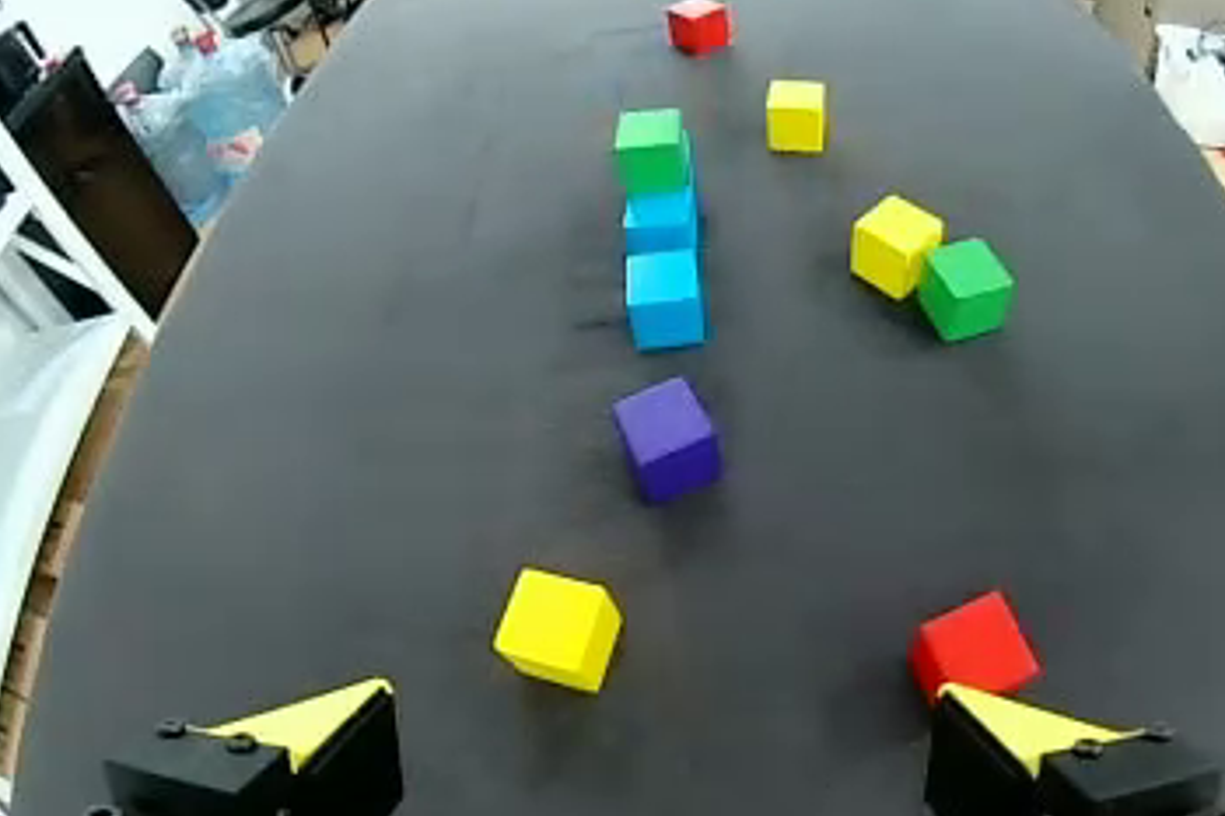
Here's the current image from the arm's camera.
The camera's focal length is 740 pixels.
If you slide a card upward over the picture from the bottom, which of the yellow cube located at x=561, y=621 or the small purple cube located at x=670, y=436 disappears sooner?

the yellow cube

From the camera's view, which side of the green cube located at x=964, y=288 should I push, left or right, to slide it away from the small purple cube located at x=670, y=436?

left

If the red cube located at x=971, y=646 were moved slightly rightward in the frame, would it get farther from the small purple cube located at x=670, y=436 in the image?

yes

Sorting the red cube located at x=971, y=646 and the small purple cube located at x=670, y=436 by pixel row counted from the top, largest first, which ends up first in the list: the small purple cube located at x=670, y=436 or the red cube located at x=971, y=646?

the red cube

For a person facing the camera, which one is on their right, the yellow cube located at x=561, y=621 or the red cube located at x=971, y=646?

the yellow cube

